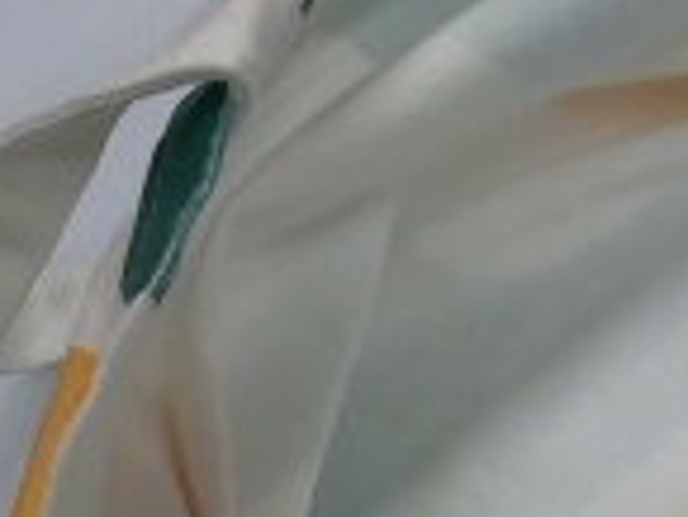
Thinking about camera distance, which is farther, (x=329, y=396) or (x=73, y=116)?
(x=329, y=396)

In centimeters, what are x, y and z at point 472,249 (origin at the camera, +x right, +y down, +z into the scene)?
(3.1, -0.2, 26.2)

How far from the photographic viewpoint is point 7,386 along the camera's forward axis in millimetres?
263

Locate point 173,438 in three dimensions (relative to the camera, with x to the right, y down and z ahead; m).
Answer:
(-0.030, 0.032, 0.178)

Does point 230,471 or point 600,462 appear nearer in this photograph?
point 230,471

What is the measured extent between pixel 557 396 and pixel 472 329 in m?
0.03

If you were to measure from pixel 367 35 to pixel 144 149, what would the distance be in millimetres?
116

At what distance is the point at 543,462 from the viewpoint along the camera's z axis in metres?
0.23

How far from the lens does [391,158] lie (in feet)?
0.64

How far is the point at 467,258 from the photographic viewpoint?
0.857 ft

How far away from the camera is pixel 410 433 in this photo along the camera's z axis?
23.5 cm

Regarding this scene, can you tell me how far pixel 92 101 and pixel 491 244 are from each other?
12.8 centimetres

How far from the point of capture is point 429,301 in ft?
0.84

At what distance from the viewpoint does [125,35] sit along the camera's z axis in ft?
1.19

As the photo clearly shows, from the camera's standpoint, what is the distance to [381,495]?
0.23 meters

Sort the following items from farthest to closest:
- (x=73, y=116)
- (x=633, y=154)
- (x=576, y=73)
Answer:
(x=633, y=154), (x=576, y=73), (x=73, y=116)

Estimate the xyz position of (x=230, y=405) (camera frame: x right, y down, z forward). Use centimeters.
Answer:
(-2.2, 2.8, 19.5)

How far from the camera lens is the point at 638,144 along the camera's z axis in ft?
0.87

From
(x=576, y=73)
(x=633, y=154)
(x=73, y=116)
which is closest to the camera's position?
(x=73, y=116)

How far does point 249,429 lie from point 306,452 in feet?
0.05

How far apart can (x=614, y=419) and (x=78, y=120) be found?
0.436ft

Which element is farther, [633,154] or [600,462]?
[633,154]

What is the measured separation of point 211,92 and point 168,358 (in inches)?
1.83
